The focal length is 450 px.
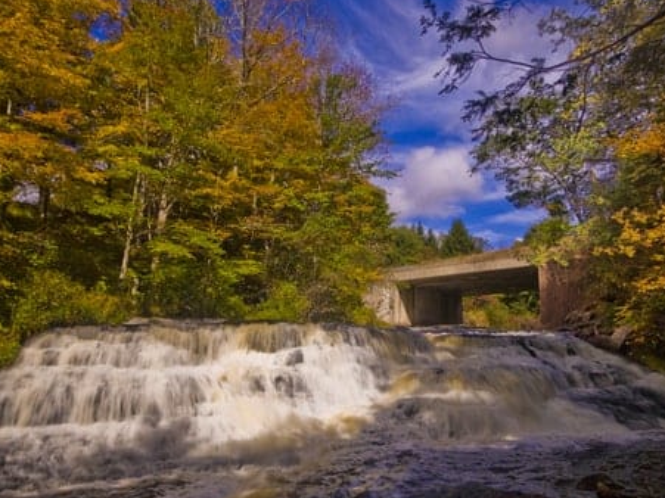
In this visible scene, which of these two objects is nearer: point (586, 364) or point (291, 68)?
point (586, 364)

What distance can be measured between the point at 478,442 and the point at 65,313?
853cm

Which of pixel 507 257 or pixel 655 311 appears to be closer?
pixel 655 311

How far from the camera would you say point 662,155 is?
9677 millimetres

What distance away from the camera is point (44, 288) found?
9713 mm

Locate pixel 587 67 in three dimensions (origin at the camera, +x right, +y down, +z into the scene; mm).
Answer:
(2429, -1729, 4255)

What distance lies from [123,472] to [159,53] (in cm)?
1120

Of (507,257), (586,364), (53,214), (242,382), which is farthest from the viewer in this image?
(507,257)

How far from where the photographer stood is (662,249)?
1036cm

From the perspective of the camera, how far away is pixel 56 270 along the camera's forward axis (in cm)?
1162

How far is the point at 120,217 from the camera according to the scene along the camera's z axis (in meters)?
12.7

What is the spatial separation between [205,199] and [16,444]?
9.20 metres

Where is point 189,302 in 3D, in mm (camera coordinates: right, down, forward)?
(-4218, 1605, 13415)

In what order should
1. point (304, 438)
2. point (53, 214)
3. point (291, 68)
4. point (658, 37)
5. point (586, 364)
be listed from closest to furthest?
point (658, 37) < point (304, 438) < point (586, 364) < point (53, 214) < point (291, 68)

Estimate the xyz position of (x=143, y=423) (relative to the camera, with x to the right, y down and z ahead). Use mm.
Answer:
(-2778, 2583, 6652)

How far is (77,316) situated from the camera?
993cm

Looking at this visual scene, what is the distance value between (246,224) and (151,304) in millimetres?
3860

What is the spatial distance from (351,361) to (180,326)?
3.63 metres

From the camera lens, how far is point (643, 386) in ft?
29.5

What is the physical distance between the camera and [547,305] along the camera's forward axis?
21.6 metres

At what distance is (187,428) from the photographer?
6751 millimetres

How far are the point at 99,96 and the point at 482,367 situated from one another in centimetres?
1189

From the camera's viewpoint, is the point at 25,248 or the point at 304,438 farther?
the point at 25,248
